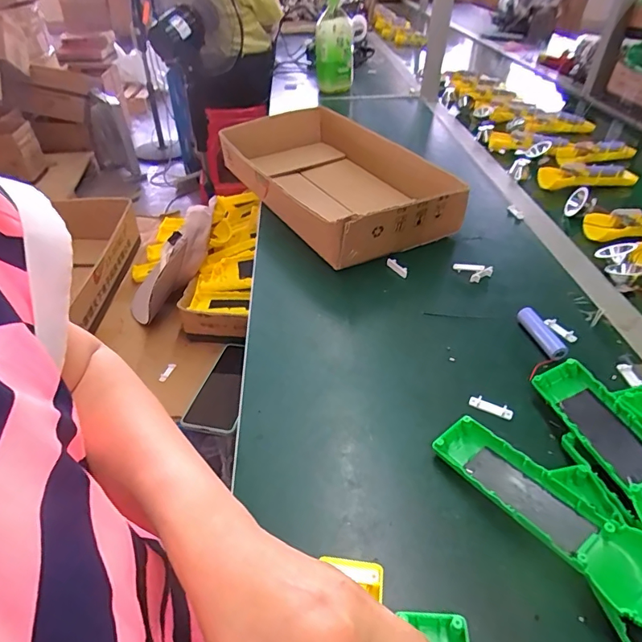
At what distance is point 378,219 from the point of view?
0.539 m

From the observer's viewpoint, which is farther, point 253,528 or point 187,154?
point 187,154

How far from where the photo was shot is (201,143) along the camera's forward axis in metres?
1.683

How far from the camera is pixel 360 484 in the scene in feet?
1.175

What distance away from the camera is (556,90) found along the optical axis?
1456mm

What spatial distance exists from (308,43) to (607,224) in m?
1.331

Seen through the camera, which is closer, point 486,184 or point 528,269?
point 528,269

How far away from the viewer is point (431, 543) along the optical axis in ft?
1.050

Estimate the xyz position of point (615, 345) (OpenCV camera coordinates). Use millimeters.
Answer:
(305, 25, 468)

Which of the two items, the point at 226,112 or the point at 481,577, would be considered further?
the point at 226,112

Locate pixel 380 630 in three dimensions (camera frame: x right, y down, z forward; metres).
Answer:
(0.027, 0.143, 0.209)

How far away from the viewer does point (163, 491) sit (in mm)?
244

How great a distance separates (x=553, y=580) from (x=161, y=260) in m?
0.786

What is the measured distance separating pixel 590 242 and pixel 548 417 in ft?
1.174

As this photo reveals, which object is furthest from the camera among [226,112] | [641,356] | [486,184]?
[226,112]

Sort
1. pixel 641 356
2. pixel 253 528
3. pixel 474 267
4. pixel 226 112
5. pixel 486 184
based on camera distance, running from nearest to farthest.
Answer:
1. pixel 253 528
2. pixel 641 356
3. pixel 474 267
4. pixel 486 184
5. pixel 226 112

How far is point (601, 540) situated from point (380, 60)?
1644 millimetres

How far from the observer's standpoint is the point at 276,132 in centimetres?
93.2

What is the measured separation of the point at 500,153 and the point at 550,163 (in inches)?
3.93

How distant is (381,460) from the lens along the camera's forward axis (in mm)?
375

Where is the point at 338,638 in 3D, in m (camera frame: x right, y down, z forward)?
(0.007, 0.134, 0.191)

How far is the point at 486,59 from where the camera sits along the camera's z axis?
2.122 m

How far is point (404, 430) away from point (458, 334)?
141 mm
